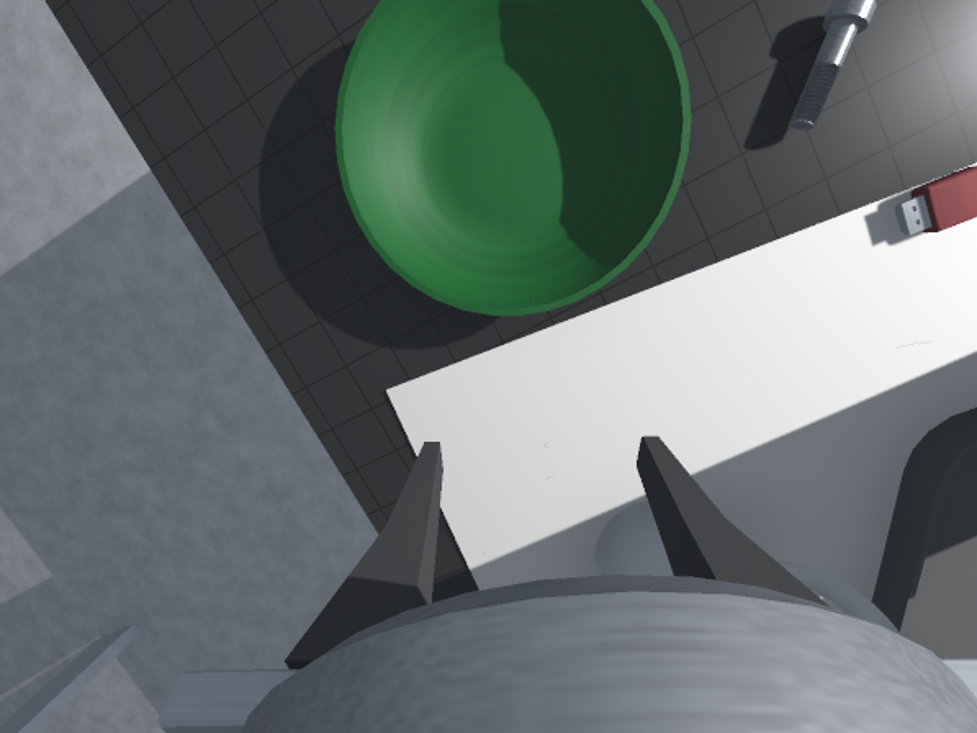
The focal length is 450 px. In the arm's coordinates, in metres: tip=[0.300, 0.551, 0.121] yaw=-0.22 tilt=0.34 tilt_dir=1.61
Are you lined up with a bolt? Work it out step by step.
Bolt: at (832, 54)
Spot straight below the gripper: (535, 340)
Error right in the image ≈ 0.117 m
Error up in the image ≈ 0.116 m
Image right, in the arm's axes = (cos(yaw), sin(yaw)) = (cos(-0.22), sin(-0.22)) = (0.976, -0.218)
Image up, in the arm's axes = (-sin(yaw), cos(yaw)) = (0.218, 0.976)
Move = error right × image right + error up × image up = 0.117 × (0.976, -0.218) + 0.116 × (0.218, 0.976) = (0.139, 0.088) m
Goal = tip + move = (0.300, 0.551) + (0.139, 0.088) = (0.439, 0.639) m
Distance to move = √(0.139² + 0.088²) = 0.165 m
Lined up (within 0.02 m)? 0.165 ≥ 0.02, so no
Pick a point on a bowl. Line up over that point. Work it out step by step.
Bowl: at (513, 128)
Spot straight below the gripper: (535, 340)
Error right in the image ≈ -0.009 m
Error up in the image ≈ 0.098 m
Image right, in the arm's axes = (cos(yaw), sin(yaw)) = (cos(-0.22), sin(-0.22)) = (0.976, -0.218)
Image up, in the arm's axes = (-sin(yaw), cos(yaw)) = (0.218, 0.976)
Move = error right × image right + error up × image up = -0.009 × (0.976, -0.218) + 0.098 × (0.218, 0.976) = (0.013, 0.098) m
Goal = tip + move = (0.300, 0.551) + (0.013, 0.098) = (0.313, 0.649) m
Distance to move = √(0.013² + 0.098²) = 0.099 m
Lined up to begin with (within 0.02 m)? 0.099 ≥ 0.02, so no
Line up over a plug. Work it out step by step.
Plug: at (946, 202)
Spot straight below the gripper: (535, 340)
Error right in the image ≈ 0.169 m
Error up in the image ≈ 0.058 m
Image right, in the arm's axes = (cos(yaw), sin(yaw)) = (cos(-0.22), sin(-0.22)) = (0.976, -0.218)
Image up, in the arm's axes = (-sin(yaw), cos(yaw)) = (0.218, 0.976)
Move = error right × image right + error up × image up = 0.169 × (0.976, -0.218) + 0.058 × (0.218, 0.976) = (0.178, 0.020) m
Goal = tip + move = (0.300, 0.551) + (0.178, 0.020) = (0.478, 0.571) m
Distance to move = √(0.178² + 0.020²) = 0.179 m
Lined up to begin with (within 0.02 m)? 0.179 ≥ 0.02, so no
